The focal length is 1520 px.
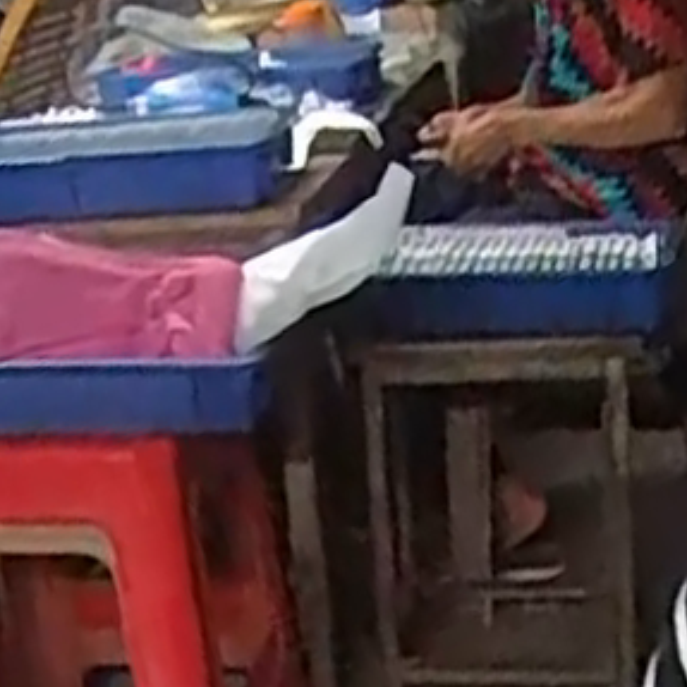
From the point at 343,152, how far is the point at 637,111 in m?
0.357

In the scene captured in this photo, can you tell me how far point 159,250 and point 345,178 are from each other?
1.258ft

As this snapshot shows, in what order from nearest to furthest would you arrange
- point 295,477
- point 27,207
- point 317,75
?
point 27,207
point 295,477
point 317,75

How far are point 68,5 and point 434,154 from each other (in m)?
1.064

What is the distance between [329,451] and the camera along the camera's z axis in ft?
5.493

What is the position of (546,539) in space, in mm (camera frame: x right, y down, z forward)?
(275, 265, 2075)

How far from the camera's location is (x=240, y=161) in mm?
1617

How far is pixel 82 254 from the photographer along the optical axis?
144.2cm

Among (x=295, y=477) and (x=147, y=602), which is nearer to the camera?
(x=147, y=602)

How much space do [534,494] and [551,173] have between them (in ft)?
1.522

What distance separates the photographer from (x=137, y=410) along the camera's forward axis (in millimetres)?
1363

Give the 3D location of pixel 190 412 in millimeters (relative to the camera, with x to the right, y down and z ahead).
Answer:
(-138, 62, 1373)

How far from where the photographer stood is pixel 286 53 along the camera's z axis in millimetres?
2294

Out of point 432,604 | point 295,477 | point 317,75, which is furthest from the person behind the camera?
point 317,75

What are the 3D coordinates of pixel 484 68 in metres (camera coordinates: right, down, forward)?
(0.240, -0.468, 2.581)

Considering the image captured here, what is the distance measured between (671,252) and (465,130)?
35.0 centimetres

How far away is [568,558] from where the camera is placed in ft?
6.431

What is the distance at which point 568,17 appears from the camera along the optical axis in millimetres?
1930

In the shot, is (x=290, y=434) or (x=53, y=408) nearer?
(x=53, y=408)

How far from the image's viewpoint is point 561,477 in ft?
6.843

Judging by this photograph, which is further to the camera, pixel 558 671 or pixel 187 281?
pixel 558 671

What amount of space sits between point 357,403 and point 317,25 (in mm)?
942

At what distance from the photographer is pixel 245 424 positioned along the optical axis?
1385 millimetres
